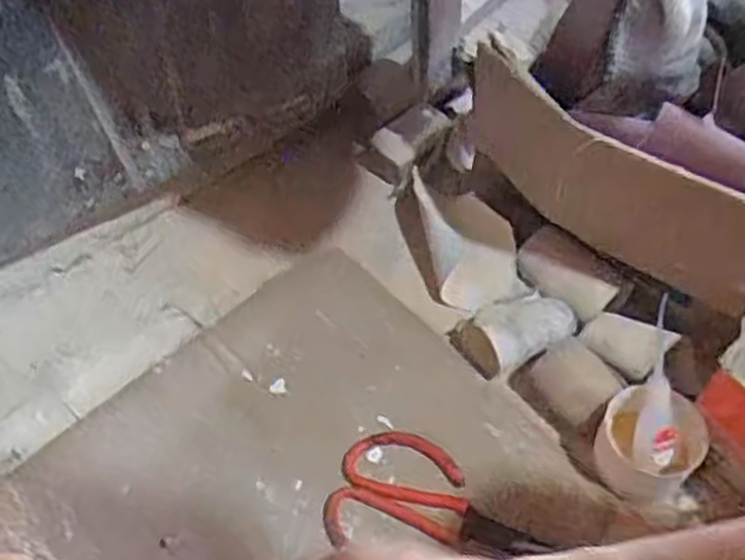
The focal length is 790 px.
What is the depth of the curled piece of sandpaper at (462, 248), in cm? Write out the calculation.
Edge pixels: (414, 166), (465, 312)
Physical size ~ 12.8 cm
Apparent size = sqrt((465 - 414)**2 + (312 - 166)**2) = 155 px
Depth = focal length * physical size / apparent size = 790 * 12.8 / 155 = 65.2 cm
